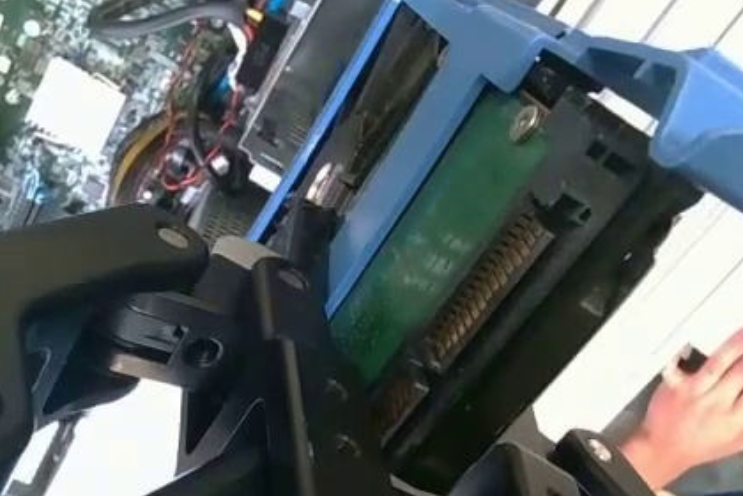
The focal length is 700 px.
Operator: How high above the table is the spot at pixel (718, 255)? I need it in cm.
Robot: 0.0 cm
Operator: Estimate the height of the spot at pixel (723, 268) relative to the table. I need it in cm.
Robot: 0.0 cm
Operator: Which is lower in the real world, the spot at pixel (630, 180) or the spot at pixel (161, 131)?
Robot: the spot at pixel (161, 131)
